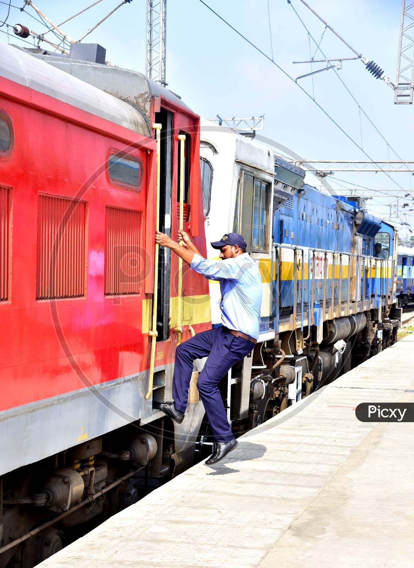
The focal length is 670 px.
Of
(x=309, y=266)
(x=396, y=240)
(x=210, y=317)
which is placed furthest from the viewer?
(x=396, y=240)

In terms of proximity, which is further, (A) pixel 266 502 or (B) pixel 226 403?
(B) pixel 226 403

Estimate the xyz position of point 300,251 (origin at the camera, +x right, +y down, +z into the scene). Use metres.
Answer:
(1.47, -0.51, 10.59)

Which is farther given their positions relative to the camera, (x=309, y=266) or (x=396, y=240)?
(x=396, y=240)

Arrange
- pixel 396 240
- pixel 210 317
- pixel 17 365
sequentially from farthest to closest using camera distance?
pixel 396 240
pixel 210 317
pixel 17 365

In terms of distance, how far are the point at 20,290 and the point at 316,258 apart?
894 cm

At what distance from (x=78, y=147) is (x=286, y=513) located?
2.78m

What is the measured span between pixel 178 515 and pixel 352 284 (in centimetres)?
1181

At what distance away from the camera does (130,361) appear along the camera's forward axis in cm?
475

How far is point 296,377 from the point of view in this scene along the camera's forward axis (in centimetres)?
1049

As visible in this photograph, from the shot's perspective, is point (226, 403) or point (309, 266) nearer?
point (226, 403)

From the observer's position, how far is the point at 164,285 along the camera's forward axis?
17.1 ft

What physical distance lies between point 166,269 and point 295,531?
212 centimetres

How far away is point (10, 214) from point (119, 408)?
1.73 meters

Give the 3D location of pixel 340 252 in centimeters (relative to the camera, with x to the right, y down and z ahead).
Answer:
(291, -68, 1459)

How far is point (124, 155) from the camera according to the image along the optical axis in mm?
4648

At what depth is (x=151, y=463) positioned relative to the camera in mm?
5695

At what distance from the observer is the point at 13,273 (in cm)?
345

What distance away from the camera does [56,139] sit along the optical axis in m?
3.86

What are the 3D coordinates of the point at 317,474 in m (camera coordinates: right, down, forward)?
(0.93, 1.60, 5.62)

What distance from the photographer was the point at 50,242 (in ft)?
12.7

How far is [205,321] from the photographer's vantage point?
20.2ft

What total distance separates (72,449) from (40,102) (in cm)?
223
